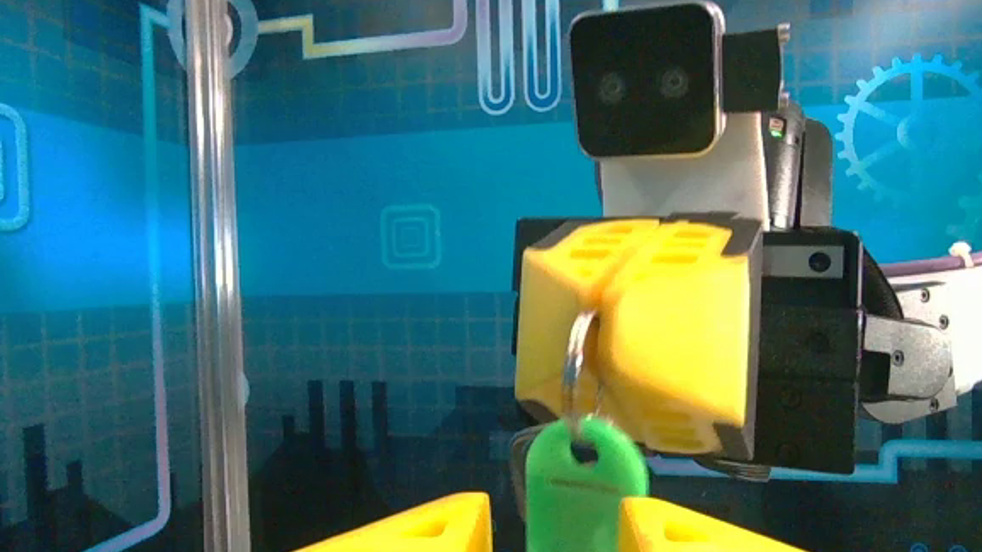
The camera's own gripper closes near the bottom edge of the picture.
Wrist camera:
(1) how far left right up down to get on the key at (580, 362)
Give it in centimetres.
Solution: 0.4 cm to the right, 1.1 cm up
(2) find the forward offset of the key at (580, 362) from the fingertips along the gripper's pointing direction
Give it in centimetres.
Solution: around 2.7 cm
